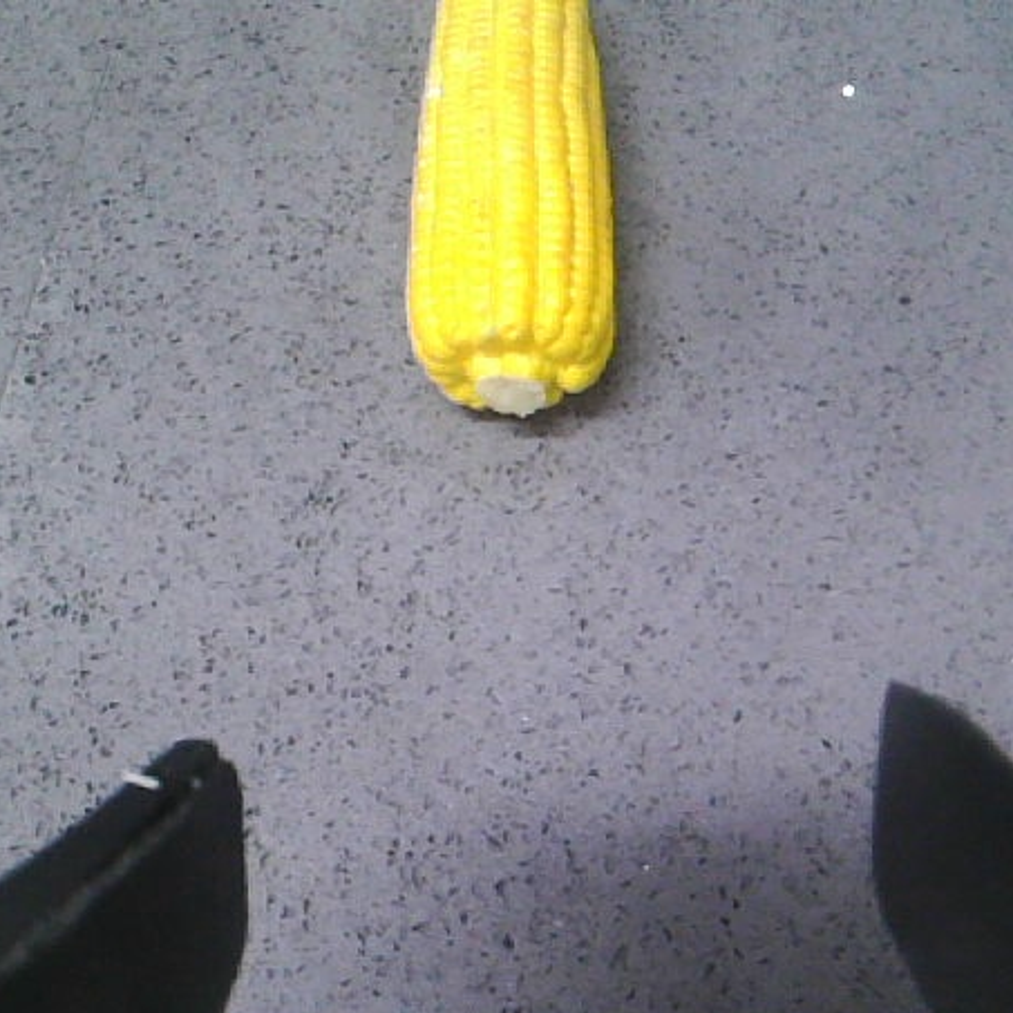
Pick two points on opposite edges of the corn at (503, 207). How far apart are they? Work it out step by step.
Actual span: about 4.9 cm
Edges: (414, 207), (611, 207)
Apparent span = 611 - 414 = 197 px
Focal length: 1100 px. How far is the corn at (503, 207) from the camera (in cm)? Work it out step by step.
Depth = focal length * actual span / apparent span = 1100 * 4.9 / 197 = 27.4 cm
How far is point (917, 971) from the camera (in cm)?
10.9
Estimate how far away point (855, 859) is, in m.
0.239
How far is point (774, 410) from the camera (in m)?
0.291
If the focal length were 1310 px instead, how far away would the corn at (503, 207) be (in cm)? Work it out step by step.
Depth = focal length * actual span / apparent span = 1310 * 4.9 / 197 = 32.6 cm
